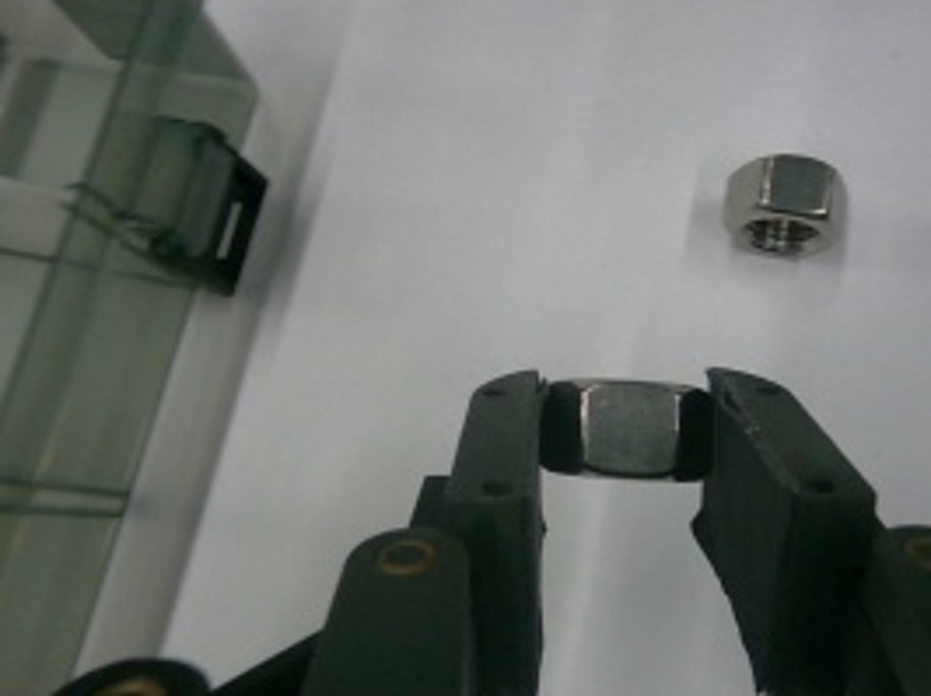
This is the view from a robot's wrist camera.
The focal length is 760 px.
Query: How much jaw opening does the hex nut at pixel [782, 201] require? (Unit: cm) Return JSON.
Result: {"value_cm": 2.1}
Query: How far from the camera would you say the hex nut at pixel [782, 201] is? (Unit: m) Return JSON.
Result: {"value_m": 0.139}
